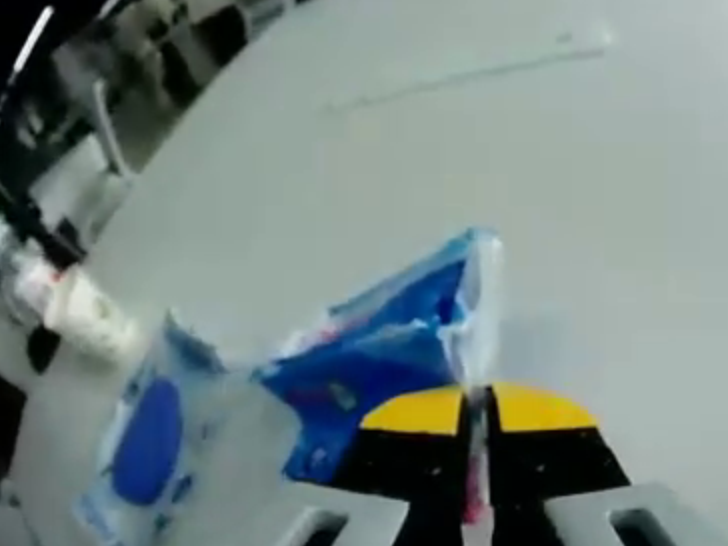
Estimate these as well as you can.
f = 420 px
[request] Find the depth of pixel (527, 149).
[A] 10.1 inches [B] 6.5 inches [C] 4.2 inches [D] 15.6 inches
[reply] [A]
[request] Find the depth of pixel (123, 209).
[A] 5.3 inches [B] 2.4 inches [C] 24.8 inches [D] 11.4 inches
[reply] [C]
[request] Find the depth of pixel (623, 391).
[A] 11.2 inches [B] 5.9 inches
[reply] [B]
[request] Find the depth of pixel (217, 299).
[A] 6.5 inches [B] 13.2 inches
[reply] [B]
